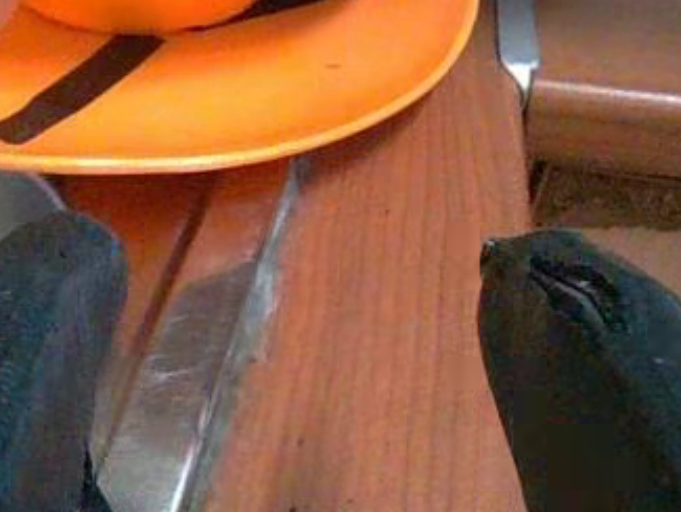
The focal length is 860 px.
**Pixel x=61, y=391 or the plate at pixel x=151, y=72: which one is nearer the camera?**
pixel x=61, y=391

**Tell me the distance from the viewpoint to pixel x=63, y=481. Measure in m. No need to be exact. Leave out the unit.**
0.07

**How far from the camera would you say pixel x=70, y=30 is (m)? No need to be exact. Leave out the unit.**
0.27

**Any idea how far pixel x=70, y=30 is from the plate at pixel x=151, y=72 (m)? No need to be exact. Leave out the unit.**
0.04

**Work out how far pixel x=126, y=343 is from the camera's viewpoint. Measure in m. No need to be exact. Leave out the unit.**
0.18

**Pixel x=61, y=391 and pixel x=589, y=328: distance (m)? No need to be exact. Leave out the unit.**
0.05

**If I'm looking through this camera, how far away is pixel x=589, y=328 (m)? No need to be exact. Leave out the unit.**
0.08

